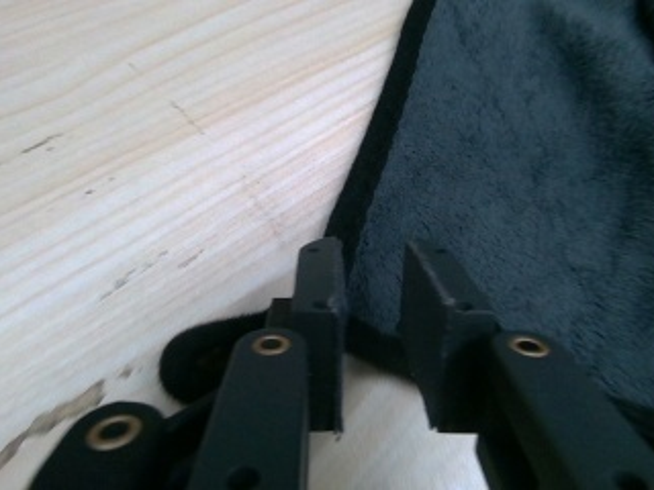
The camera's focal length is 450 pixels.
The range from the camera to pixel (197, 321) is 4.9 inches.
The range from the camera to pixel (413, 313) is 3.6 inches.
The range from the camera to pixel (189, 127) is 6.1 inches.
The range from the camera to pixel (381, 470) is 4.4 inches.
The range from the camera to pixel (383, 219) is 5.5 inches.
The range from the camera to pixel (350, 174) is 5.9 inches.
